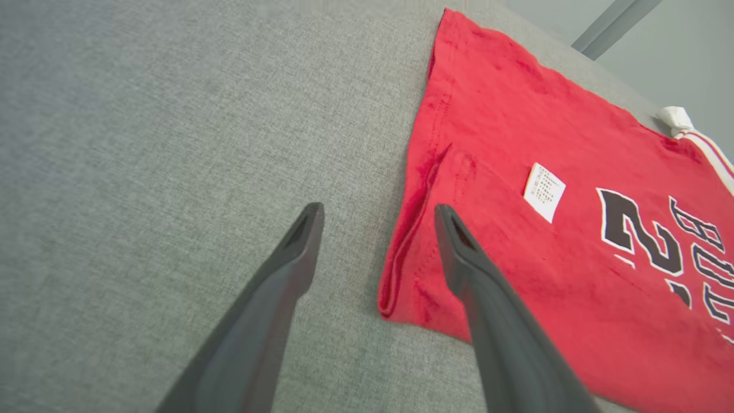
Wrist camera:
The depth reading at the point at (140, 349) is 0.103 m.
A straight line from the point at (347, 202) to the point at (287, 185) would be 0.030 m long.
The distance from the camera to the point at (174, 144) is 0.128 m.
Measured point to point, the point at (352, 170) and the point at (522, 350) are 0.110 m apart.
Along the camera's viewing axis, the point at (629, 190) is 0.205 m out.
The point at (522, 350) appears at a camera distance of 0.057 m.
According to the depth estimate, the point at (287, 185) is 0.136 m from the camera.
